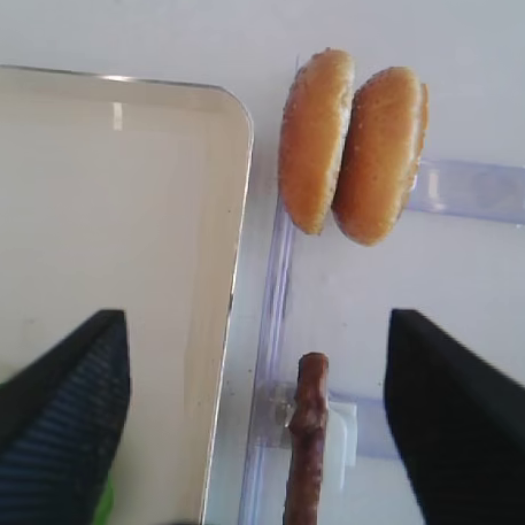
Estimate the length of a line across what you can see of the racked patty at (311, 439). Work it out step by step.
Actual size ≈ 1.5 cm
Endpoints: (292, 438), (325, 440)
Size in the image = √((325 − 292)² + (440 − 438)²) = 33 px
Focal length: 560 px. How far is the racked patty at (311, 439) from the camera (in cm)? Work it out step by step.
Depth = focal length × actual size / size in the image = 560 × 1.5 / 33 = 25.5 cm
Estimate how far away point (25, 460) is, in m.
0.072
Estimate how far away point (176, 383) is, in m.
0.351
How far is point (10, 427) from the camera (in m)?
0.074
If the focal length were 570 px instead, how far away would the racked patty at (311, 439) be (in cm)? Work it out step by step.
Depth = focal length × actual size / size in the image = 570 × 1.5 / 33 = 25.9 cm
